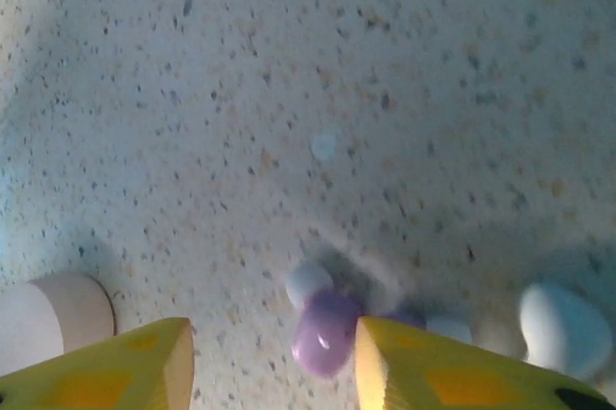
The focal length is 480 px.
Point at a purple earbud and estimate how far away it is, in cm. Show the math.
Position in the image: (325, 331)
Edge pixels: (314, 374), (337, 292)
Size in pixels = √((337 - 314)² + (374 - 292)²) = 85 px
Actual size ≈ 2.0 cm
Distance from the camera = focal length · actual size / size in pixels = 480 · 2.0 / 85 = 11.3 cm
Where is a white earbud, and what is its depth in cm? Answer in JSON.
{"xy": [565, 323], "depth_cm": 8.7}
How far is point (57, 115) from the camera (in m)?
0.193
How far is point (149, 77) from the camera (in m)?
0.160
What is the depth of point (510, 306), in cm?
10.0
